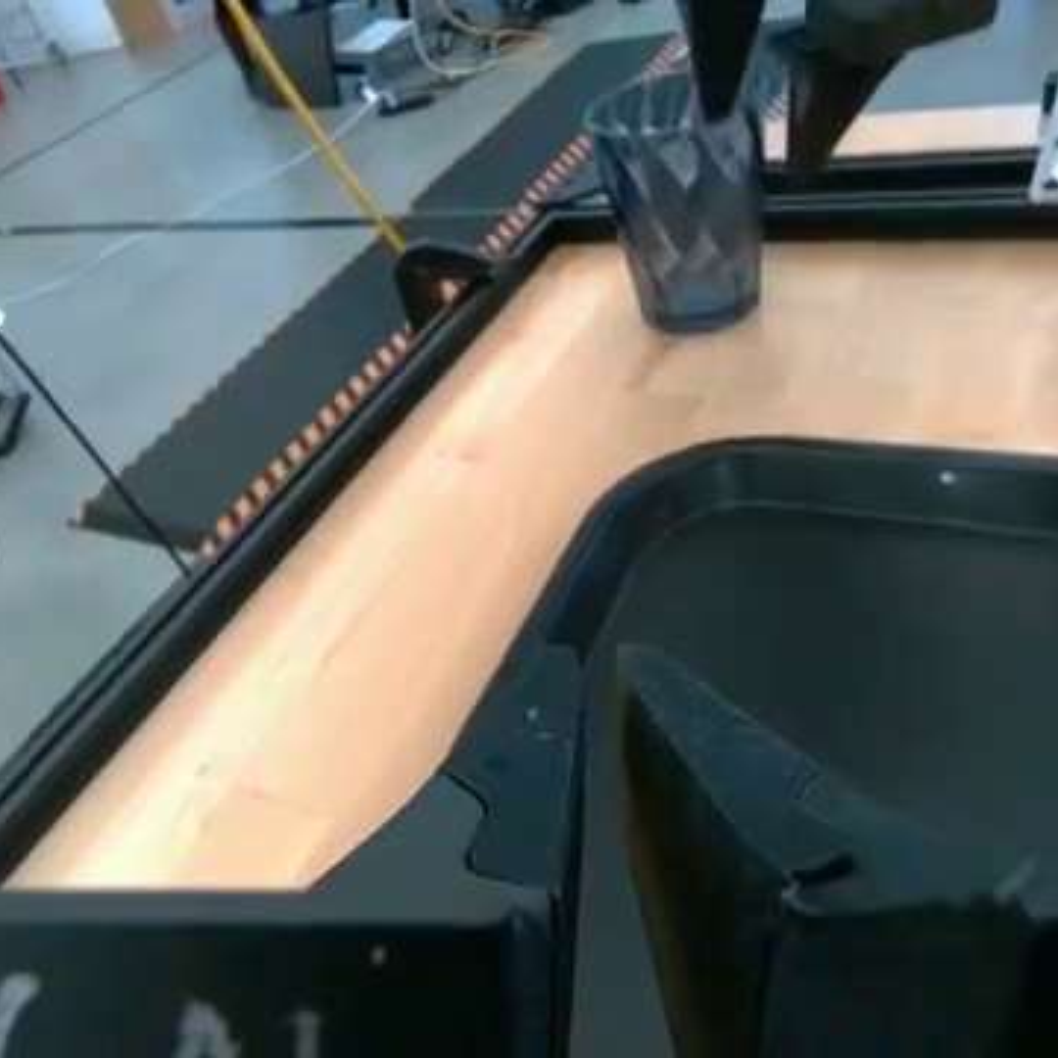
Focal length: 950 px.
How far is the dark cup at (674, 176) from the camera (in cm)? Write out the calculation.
True size ≈ 13.0 cm
Edges: (674, 74), (674, 330)
Size in pixels = 330 - 74 = 256 px
Distance from the camera = focal length · true size / size in pixels = 950 · 13.0 / 256 = 48.2 cm
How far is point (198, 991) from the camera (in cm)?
3.5
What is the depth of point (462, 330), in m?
0.568
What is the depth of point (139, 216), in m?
3.813
